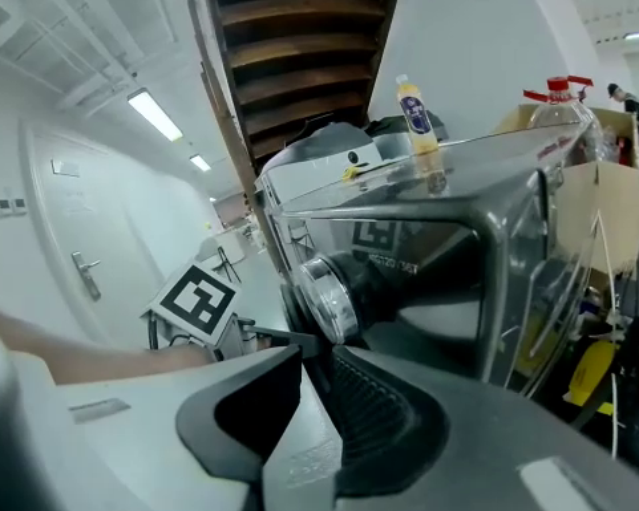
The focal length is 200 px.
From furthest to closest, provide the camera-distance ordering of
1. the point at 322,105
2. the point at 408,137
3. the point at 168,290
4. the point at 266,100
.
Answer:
the point at 322,105
the point at 266,100
the point at 408,137
the point at 168,290

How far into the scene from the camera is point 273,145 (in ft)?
5.182

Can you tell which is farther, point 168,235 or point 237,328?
point 168,235

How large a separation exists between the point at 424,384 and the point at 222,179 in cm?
448.4

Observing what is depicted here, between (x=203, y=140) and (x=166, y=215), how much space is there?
160.1 centimetres

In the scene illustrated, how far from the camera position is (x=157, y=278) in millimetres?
1690

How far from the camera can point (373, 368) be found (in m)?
0.079

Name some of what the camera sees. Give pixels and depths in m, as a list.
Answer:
- small yellow bottle [419, 116]: 0.409 m

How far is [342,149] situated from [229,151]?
1286 millimetres

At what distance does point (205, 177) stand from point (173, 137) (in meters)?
1.532

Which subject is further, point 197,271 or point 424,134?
point 424,134

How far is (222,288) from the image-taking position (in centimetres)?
17.7

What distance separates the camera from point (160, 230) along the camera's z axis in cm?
205.7

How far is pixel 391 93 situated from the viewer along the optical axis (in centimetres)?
125.6

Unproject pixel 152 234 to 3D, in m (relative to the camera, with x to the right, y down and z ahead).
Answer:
(-1.869, -0.230, 1.863)

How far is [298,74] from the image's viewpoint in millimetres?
1136

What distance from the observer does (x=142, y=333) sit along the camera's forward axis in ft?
3.846

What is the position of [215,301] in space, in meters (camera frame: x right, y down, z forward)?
(-0.092, 0.042, 0.166)
